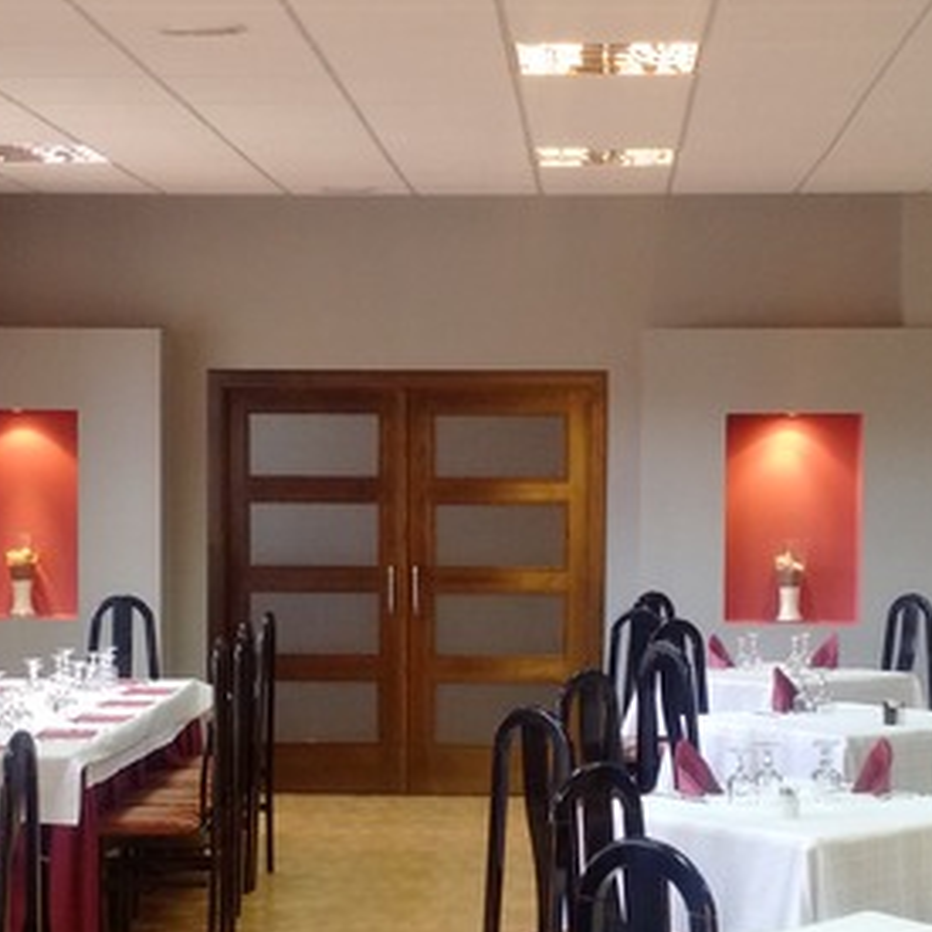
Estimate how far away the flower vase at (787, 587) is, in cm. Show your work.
Opposite edges: (789, 550), (789, 624)
Actual size: about 35.5 cm
Size in pixels = 624 - 550 = 74 px
Focal length: about 2350 px
Depth = focal length * actual size / size in pixels = 2350 * 35.5 / 74 = 1127.4 cm
